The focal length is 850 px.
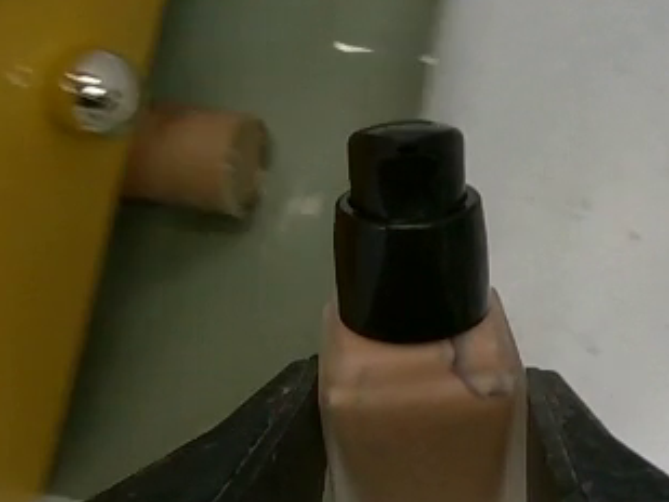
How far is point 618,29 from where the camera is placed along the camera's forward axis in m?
0.339

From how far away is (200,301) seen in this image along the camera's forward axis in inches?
12.77

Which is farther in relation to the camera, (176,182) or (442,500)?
(176,182)

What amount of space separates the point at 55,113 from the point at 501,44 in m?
0.194

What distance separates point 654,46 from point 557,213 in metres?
0.080

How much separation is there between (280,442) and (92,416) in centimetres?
19.6

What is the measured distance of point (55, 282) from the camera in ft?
0.775

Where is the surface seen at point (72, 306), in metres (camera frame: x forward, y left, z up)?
(0.247, 0.071, -0.016)

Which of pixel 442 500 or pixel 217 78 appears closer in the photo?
pixel 442 500

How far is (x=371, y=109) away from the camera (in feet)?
1.088

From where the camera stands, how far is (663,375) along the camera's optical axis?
0.313m

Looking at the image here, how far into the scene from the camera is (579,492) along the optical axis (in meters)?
0.086

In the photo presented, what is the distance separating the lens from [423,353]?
12.7 cm

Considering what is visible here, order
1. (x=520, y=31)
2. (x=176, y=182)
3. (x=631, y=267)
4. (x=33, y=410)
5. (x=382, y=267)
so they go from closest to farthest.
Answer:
(x=382, y=267) → (x=33, y=410) → (x=176, y=182) → (x=631, y=267) → (x=520, y=31)

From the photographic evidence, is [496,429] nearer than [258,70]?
Yes

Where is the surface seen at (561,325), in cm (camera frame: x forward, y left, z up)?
(32.3, -8.9, -2.9)

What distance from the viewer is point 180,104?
309mm

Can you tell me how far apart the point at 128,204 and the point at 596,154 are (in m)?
0.182

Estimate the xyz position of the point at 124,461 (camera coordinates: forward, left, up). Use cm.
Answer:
(27.1, 6.4, -6.5)

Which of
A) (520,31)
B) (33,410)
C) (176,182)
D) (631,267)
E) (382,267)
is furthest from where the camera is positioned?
(520,31)

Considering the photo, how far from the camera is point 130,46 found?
9.74 inches

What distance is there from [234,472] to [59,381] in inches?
6.62
